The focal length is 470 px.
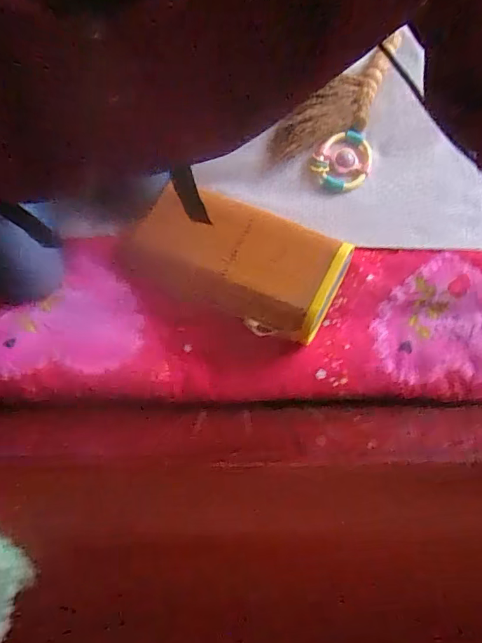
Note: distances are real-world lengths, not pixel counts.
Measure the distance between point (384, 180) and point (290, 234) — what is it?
240 millimetres

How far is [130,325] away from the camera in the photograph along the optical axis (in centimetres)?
75.2

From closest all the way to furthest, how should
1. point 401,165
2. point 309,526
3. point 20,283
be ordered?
point 309,526, point 20,283, point 401,165

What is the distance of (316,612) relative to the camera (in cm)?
62.2

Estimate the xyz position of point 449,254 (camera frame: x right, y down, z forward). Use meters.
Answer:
(0.343, -0.111, 0.781)

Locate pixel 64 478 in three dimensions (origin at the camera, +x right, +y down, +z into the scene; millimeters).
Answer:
(-252, 224, 676)

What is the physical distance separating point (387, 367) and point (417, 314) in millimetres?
103

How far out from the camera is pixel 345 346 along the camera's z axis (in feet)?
2.387

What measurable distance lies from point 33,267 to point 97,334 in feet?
0.527

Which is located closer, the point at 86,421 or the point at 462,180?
the point at 86,421

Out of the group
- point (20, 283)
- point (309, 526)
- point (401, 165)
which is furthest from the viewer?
point (401, 165)

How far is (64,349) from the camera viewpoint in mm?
728

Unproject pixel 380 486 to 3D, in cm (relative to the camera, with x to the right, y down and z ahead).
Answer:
(19.9, 23.5, 67.6)

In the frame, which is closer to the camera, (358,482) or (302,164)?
(358,482)

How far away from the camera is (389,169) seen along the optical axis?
845mm

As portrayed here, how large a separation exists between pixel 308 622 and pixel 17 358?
1.792 ft

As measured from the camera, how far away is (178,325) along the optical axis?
75.7 centimetres

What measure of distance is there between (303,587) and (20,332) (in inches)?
21.55

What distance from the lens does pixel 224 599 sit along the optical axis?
0.631 m

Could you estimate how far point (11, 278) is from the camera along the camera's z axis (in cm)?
74.5

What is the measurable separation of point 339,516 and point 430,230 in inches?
19.53

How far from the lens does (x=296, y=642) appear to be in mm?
606
